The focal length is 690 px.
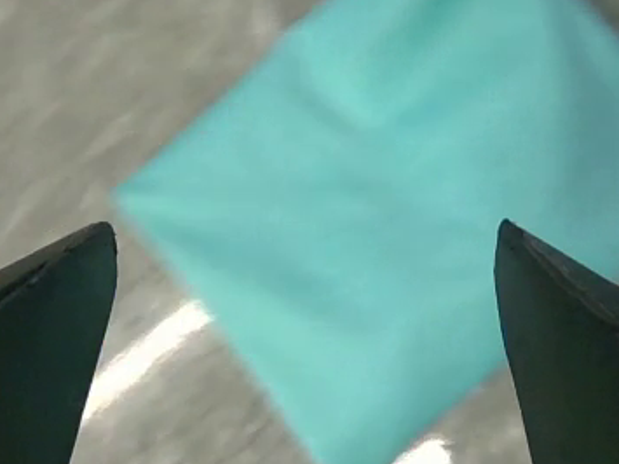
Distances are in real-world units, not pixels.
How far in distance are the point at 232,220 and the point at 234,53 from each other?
0.096 meters

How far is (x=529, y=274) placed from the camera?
123 mm

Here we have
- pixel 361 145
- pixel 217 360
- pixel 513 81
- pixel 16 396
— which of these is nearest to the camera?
pixel 16 396

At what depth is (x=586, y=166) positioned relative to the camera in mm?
301

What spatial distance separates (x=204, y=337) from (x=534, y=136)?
0.683ft

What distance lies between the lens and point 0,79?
41.4 centimetres

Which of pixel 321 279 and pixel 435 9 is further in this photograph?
pixel 321 279

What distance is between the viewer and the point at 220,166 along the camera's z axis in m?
0.352

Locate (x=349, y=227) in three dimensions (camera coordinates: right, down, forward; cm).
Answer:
(1.9, -0.3, 33.4)

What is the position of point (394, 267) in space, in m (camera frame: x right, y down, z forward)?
(0.041, 0.016, 0.328)

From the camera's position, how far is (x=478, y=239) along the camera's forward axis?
315mm

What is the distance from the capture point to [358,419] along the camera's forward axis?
1.138 ft

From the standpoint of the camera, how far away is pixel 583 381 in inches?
3.86

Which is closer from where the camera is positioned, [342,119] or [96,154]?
[342,119]

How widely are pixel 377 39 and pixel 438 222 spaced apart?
9.2 cm

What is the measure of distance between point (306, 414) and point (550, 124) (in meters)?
0.185

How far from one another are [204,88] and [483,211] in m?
0.170

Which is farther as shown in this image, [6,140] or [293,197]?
[6,140]

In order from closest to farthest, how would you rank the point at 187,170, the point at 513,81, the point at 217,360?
the point at 513,81 → the point at 187,170 → the point at 217,360

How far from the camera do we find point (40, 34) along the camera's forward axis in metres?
0.405

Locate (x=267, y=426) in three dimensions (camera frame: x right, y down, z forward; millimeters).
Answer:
(-23, 105, 387)

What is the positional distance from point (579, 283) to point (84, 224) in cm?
34.6

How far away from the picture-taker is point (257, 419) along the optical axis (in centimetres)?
38.8
